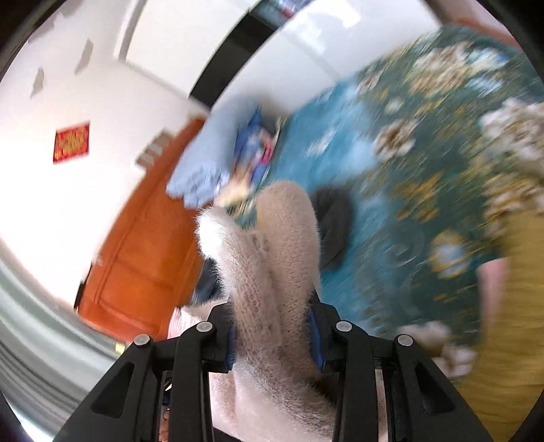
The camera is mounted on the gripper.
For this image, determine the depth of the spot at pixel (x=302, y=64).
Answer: 116 cm
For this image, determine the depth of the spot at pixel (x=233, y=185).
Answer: 110 cm
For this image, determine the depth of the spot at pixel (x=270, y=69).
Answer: 124 cm
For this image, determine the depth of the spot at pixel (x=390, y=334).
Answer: 27 cm
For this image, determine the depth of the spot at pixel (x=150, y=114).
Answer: 135 cm
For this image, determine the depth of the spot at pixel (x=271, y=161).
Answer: 119 cm
